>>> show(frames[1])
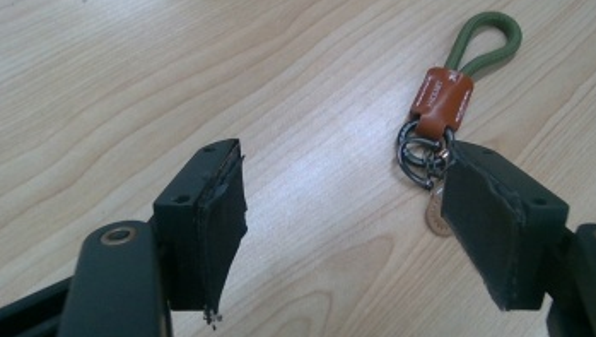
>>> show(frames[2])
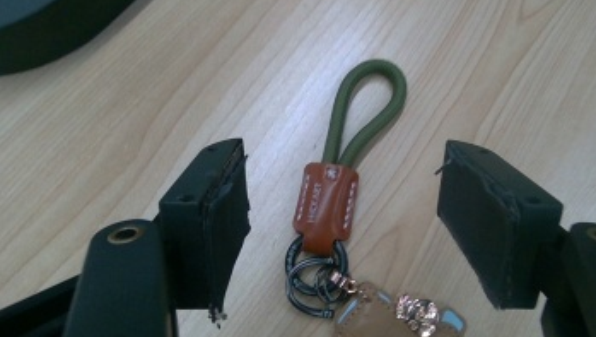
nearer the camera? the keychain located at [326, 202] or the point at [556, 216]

The point at [556, 216].

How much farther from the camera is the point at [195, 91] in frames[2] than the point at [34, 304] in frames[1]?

127 mm.

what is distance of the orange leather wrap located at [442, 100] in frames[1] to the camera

183 mm.

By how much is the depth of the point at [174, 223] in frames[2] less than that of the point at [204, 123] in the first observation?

111 mm.

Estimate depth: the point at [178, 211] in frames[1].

76 mm.

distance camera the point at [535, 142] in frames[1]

187 mm.

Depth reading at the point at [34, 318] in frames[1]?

69 mm.

